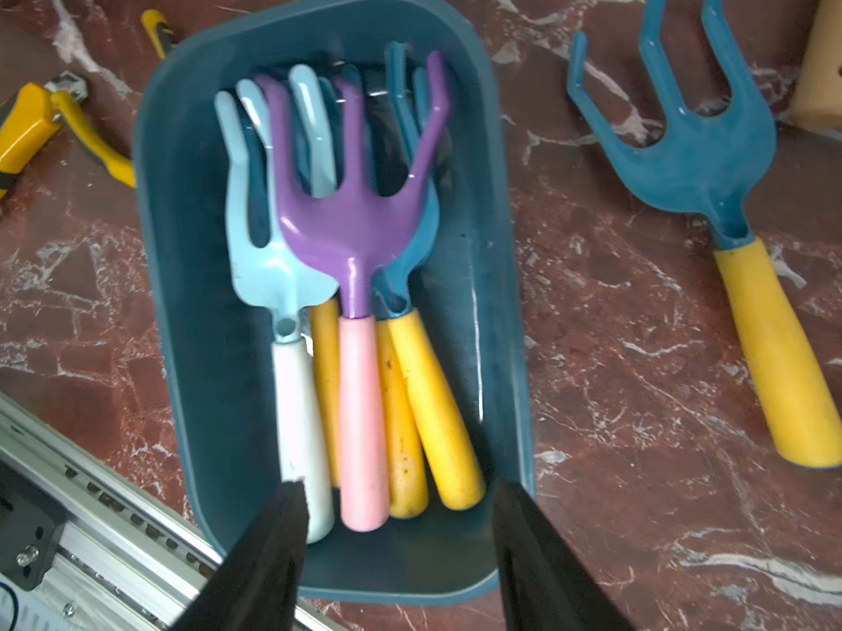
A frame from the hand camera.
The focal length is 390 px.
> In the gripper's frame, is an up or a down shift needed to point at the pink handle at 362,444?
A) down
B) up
A
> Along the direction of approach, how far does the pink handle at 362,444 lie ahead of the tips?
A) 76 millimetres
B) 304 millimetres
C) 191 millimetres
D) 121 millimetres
A
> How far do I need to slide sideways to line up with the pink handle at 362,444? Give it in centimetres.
1.8 centimetres left
